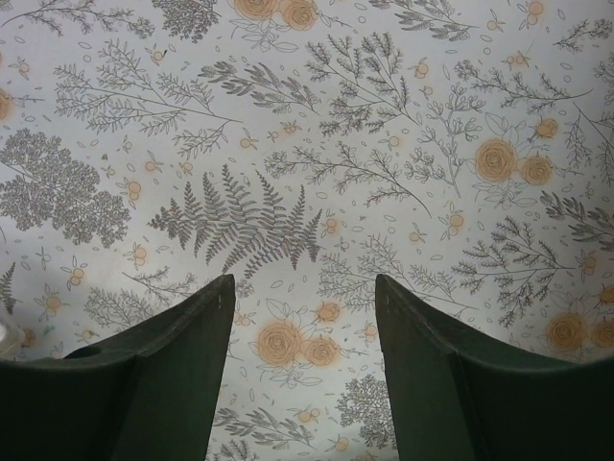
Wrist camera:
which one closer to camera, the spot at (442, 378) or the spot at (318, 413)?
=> spot at (442, 378)
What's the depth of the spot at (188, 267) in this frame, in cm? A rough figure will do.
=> 35
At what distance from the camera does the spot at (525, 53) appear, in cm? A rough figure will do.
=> 34
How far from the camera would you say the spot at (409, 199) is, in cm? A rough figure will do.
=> 35
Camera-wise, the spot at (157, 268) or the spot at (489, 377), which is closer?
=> spot at (489, 377)
